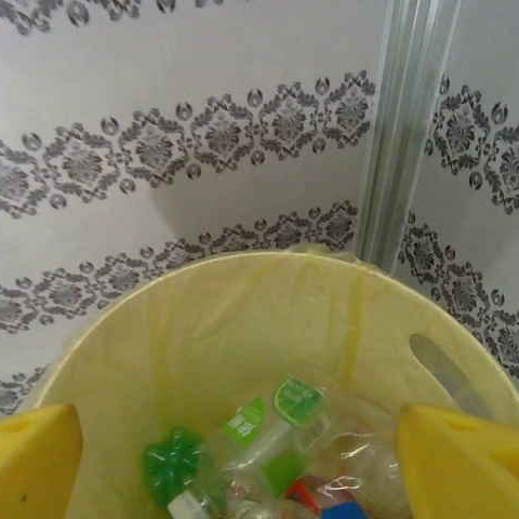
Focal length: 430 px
> What's the sideways correction so the jaws line up with the bin at pixel (257, 314)? Measure in centimeters. Just the number. Positive means right.
+1.8
> Would a 38 cm advance of the TCP along its approach vector fall short of the bin at pixel (257, 314)?
no
